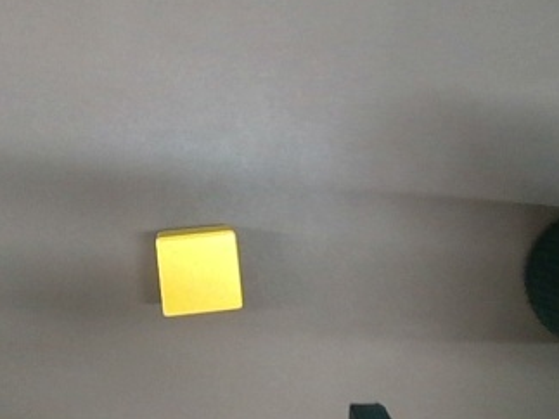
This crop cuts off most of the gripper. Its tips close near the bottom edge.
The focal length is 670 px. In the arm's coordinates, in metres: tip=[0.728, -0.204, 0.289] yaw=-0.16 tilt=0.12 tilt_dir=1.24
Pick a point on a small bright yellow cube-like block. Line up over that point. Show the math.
Small bright yellow cube-like block: pixel (198, 258)
Where the gripper would land: (167, 273)
Gap right in the image ≈ 0.020 m
Gap up in the image ≈ 0.009 m
Image right, in the arm's axes = (cos(yaw), sin(yaw)) = (cos(-0.16), sin(-0.16)) = (0.987, -0.159)
Image up, in the arm's axes = (-sin(yaw), cos(yaw)) = (0.159, 0.987)
Move = gap right * image right + gap up * image up = 0.020 * (0.987, -0.159) + 0.009 * (0.159, 0.987) = (0.021, 0.006) m
Target = tip + move = (0.728, -0.204) + (0.021, 0.006) = (0.749, -0.198) m
Distance to move = sqrt(0.021^2 + 0.006^2) = 0.022 m
Lined up already (within 0.02 m)? 0.022 >= 0.02, so no
